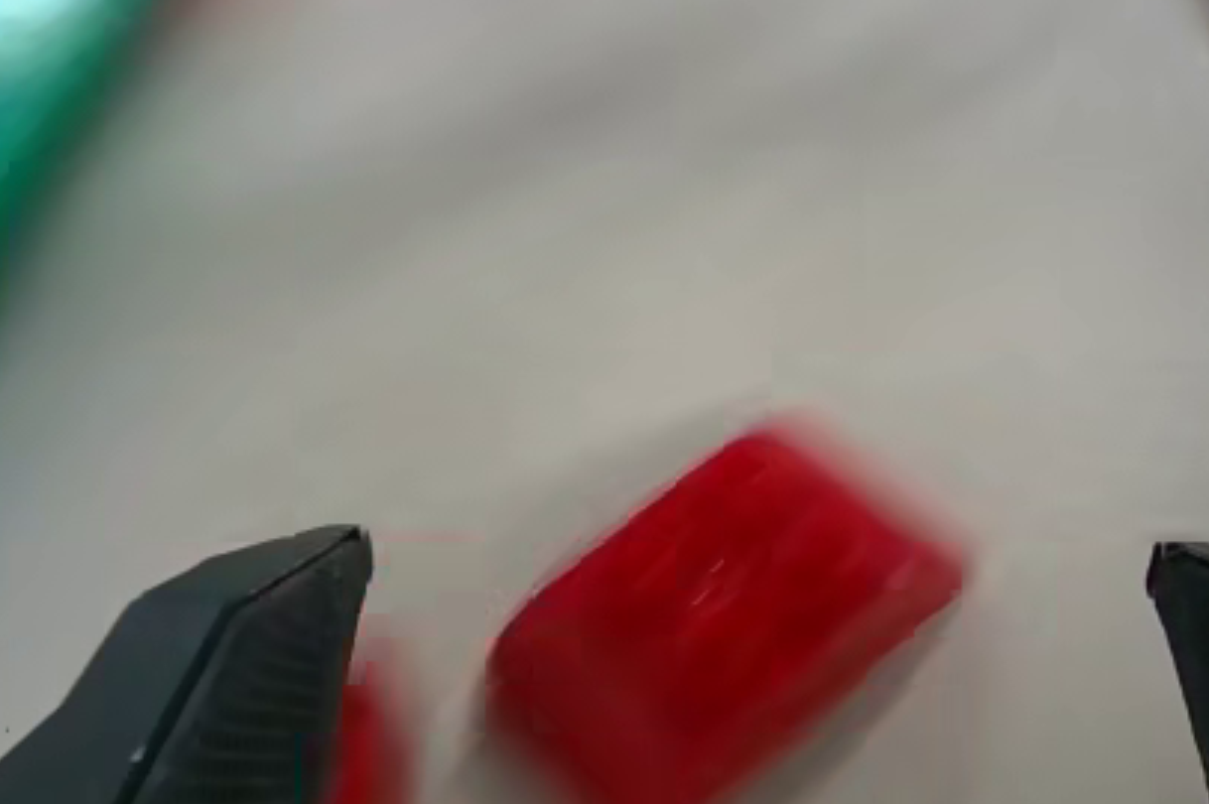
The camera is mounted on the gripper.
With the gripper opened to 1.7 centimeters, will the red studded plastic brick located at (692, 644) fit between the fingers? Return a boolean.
False
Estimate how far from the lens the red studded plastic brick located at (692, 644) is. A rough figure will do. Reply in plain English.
The camera is separated from the red studded plastic brick located at (692, 644) by 14 centimeters.
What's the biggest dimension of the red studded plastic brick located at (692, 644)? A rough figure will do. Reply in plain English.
Taking its longest dimension, the red studded plastic brick located at (692, 644) measures about 5 centimeters.
